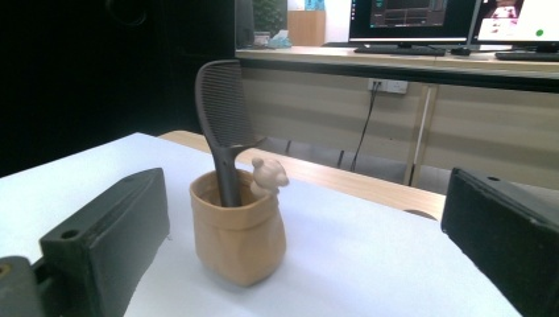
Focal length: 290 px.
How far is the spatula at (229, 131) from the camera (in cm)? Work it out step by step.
Actual size ≈ 4.9 cm
Edges: (205, 139), (251, 126)
Size in the image = √((251 − 205)² + (139 − 126)²) = 48 px
Depth = focal length × actual size / size in the image = 290 × 4.9 / 48 = 29.6 cm
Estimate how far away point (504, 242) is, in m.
0.069
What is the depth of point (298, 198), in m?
0.370
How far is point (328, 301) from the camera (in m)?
0.231
